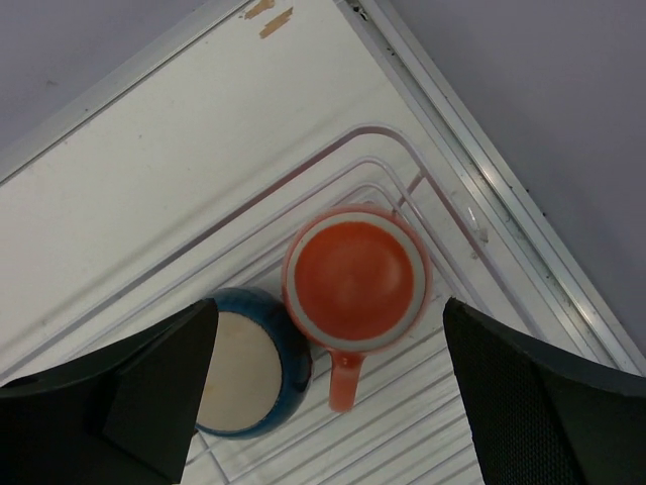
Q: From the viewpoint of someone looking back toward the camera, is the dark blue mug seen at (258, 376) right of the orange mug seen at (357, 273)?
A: yes
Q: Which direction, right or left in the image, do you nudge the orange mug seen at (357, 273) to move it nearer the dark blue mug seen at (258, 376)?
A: left
